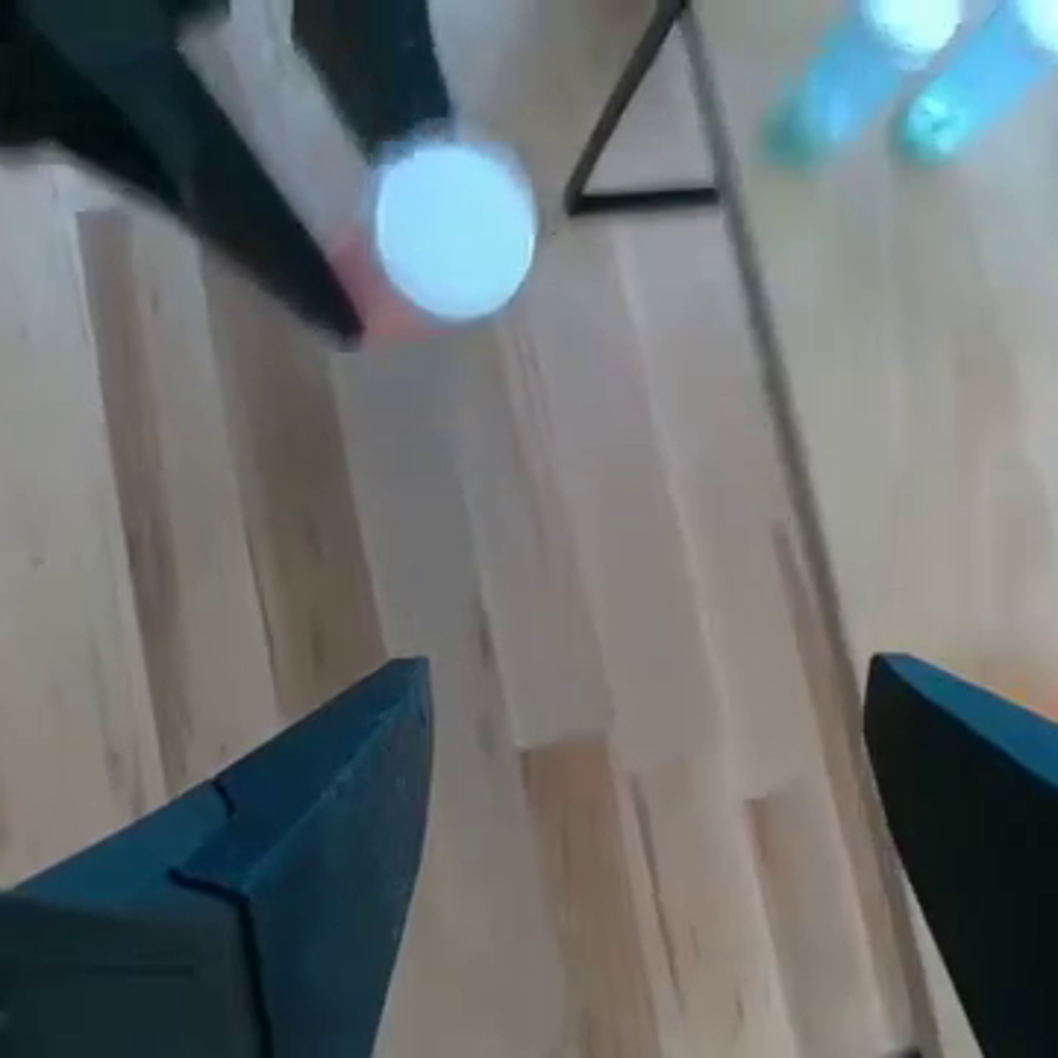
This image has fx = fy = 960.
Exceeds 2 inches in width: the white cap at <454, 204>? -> No
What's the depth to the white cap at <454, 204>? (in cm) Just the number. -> 14.3
